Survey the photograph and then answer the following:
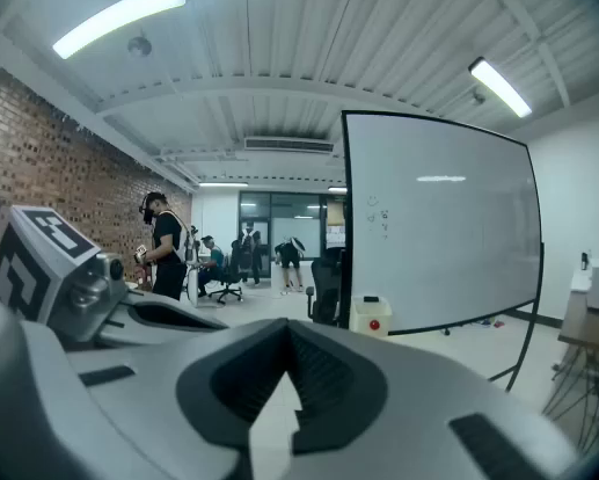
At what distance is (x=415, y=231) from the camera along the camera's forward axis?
58.8 centimetres

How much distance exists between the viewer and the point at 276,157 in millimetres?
2855

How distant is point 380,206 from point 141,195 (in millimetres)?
3602

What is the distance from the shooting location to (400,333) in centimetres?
58.5

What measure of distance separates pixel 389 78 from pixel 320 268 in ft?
7.476

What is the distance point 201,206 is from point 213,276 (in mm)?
1773

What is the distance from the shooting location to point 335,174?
144.26 inches

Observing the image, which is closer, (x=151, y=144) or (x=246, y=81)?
(x=246, y=81)

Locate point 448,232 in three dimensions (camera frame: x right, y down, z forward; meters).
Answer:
(0.589, -0.022, 0.574)

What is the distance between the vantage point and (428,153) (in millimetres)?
581

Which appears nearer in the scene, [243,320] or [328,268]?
[328,268]

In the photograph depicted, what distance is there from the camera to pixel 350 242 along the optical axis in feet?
1.996

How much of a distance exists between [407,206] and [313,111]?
2.169 m

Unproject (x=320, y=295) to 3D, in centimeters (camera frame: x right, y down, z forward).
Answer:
(18.9, 49.6, 154.1)

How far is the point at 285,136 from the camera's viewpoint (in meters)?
2.604

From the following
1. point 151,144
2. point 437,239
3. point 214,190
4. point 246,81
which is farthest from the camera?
point 214,190

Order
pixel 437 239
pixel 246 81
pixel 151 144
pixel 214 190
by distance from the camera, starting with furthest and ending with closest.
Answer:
pixel 214 190, pixel 151 144, pixel 246 81, pixel 437 239

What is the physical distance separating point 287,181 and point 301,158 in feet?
2.704

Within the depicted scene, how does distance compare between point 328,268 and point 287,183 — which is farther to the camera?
point 287,183

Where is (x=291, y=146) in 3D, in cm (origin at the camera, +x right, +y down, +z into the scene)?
(-11.7, -145.5, 250.3)

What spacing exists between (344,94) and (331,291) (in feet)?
7.049

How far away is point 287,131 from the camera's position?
97.46 inches

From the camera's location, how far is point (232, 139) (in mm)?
2490
